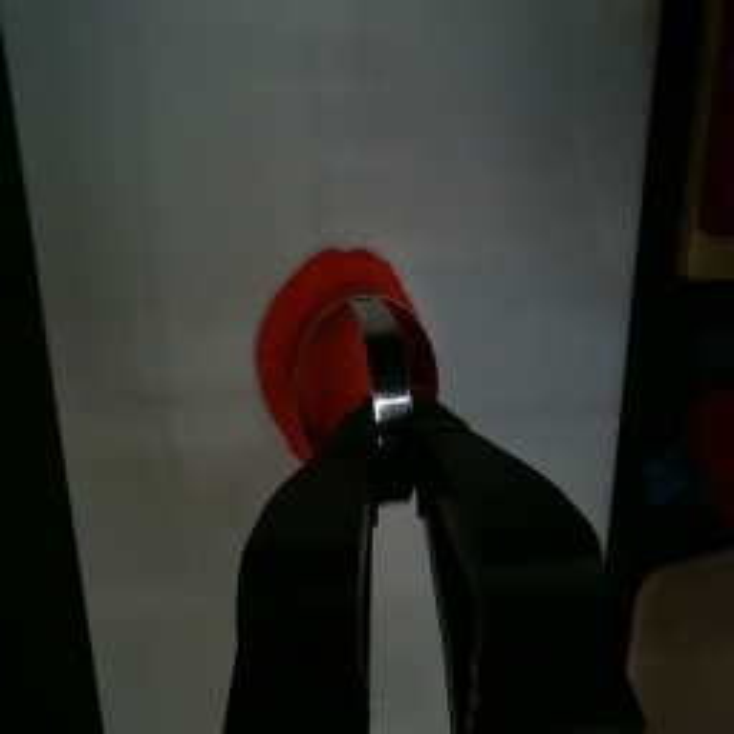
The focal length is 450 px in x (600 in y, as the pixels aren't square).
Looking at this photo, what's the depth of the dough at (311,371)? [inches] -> It's roughly 7.5 in from the lens.
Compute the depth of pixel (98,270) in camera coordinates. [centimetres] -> About 18.1 cm from the camera.
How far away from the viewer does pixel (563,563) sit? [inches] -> Estimated at 2.8 in.
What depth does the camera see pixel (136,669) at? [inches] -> Roughly 8.4 in from the viewpoint.
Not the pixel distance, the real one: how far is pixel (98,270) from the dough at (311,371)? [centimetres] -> Best guess: 9.1 cm.
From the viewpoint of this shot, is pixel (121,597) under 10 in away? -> Yep.
